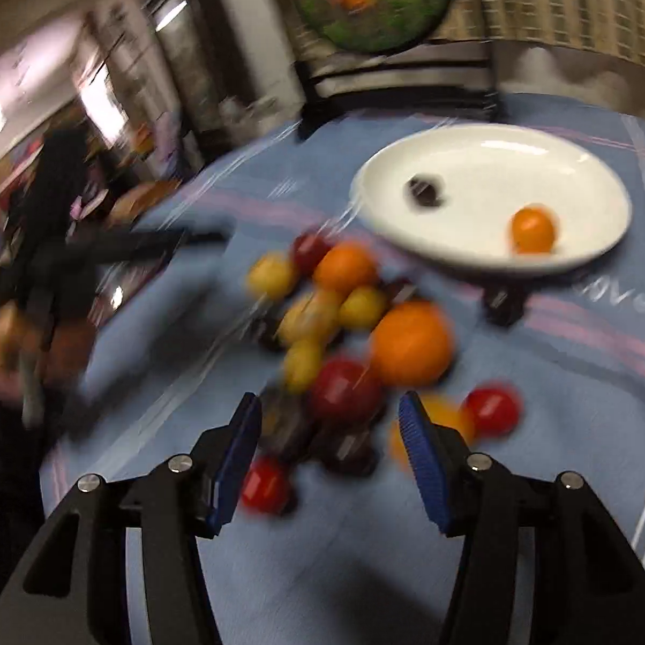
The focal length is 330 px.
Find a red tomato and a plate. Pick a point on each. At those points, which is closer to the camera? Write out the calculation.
Red tomato: pixel (345, 392), depth ≈ 15.8 cm
Plate: pixel (491, 170), depth ≈ 29.2 cm
Compare the depths: 15.8 < 29.2
Answer: red tomato
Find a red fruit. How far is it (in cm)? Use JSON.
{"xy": [494, 405], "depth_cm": 13.7}
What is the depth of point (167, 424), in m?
0.210
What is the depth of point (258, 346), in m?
0.235
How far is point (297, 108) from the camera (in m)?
1.378
